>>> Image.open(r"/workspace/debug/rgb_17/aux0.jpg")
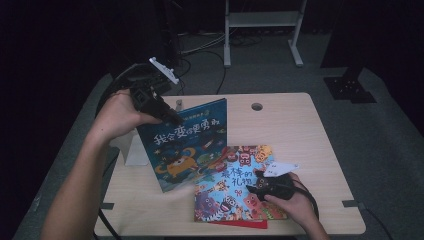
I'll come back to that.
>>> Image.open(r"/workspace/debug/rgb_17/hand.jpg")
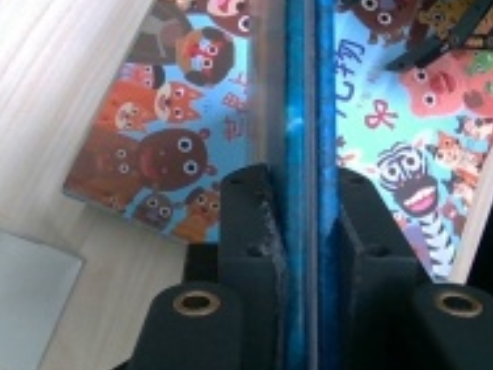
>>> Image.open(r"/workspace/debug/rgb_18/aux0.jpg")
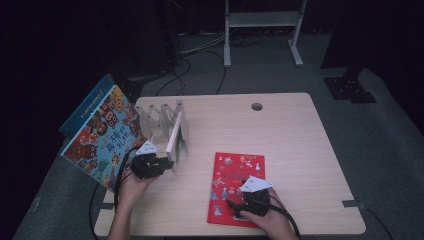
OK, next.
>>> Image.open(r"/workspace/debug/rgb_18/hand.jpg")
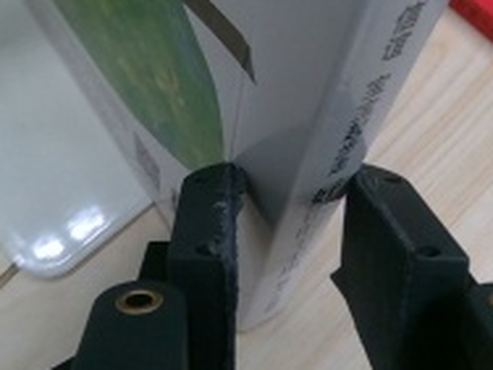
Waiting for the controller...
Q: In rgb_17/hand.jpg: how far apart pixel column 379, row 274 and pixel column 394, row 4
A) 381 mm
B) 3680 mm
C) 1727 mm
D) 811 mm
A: A
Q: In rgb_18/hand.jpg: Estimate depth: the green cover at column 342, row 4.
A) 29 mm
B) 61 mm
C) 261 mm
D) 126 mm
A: B
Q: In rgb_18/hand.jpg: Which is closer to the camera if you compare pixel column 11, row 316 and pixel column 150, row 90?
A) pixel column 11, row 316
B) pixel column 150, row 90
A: B
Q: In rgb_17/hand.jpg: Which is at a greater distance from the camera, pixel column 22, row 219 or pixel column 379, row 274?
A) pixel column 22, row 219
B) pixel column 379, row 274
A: A
